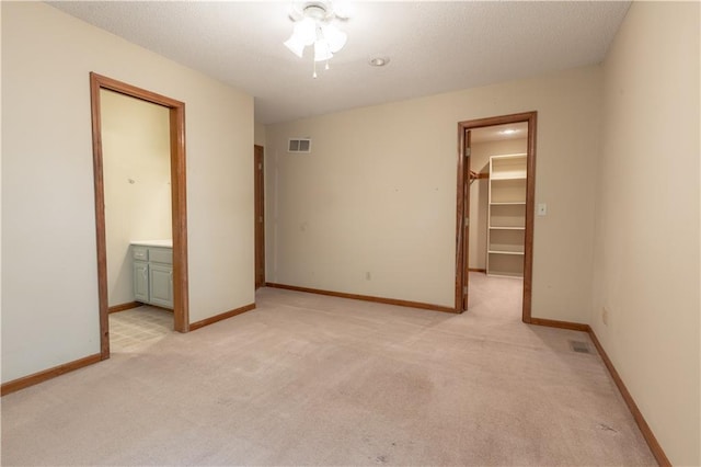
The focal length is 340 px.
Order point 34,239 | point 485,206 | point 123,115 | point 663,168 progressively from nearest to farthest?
point 663,168 → point 34,239 → point 123,115 → point 485,206

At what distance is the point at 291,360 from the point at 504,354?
1.63 metres

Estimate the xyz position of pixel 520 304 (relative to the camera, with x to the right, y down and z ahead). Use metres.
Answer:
(2.09, 0.87, 4.21)

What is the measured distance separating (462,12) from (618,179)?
5.08 feet

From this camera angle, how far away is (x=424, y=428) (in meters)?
1.73

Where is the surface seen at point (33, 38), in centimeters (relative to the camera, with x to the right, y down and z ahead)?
(-197, -121, 213)

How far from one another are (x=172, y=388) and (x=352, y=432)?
1.18m

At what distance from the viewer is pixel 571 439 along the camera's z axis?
164cm

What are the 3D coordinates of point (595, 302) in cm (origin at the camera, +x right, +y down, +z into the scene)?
(211, 59, 296)

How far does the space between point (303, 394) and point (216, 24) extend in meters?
2.53

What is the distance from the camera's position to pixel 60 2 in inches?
85.5

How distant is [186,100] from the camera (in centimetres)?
311

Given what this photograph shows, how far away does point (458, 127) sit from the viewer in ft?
12.2

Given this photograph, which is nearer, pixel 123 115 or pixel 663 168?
pixel 663 168

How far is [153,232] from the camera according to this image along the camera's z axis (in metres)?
4.23

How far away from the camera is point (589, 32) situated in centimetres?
248

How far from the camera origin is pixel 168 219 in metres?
4.42

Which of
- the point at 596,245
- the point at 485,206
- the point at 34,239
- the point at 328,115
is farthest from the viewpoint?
the point at 485,206

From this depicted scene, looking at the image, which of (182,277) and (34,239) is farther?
(182,277)

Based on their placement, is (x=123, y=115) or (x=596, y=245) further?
(x=123, y=115)

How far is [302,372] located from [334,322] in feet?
3.73

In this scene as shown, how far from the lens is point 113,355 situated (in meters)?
2.61

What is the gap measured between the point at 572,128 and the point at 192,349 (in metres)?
3.85
